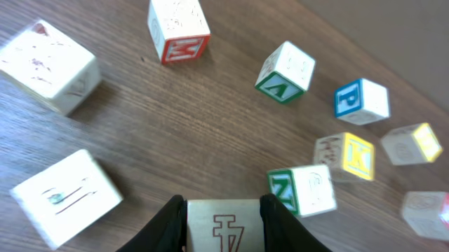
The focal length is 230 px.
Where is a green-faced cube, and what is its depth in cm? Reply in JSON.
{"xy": [283, 82], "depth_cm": 16.7}
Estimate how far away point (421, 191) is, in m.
0.232
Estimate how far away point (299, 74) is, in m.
0.166
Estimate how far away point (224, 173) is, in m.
0.156
